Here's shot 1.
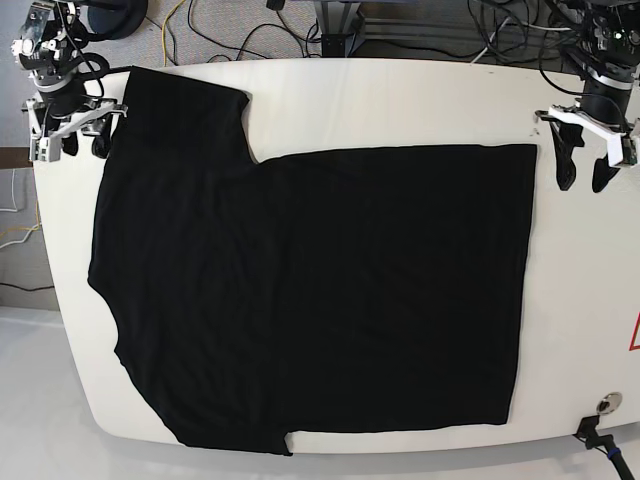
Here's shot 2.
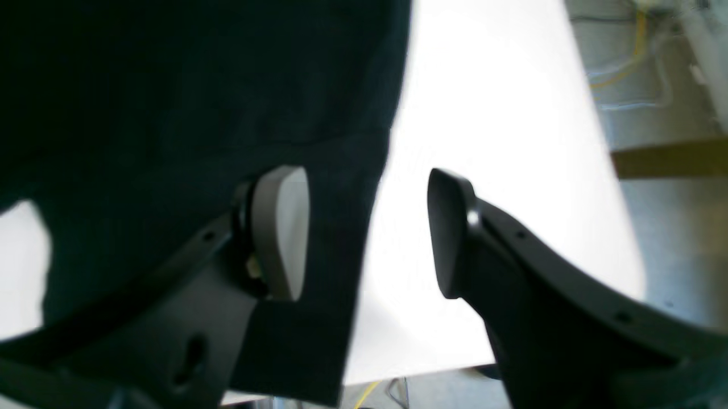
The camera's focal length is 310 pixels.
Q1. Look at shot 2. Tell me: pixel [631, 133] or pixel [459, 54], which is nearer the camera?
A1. pixel [459, 54]

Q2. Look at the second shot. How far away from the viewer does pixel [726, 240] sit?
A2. about 101.1cm

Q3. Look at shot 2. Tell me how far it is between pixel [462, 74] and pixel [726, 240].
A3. about 135.8cm

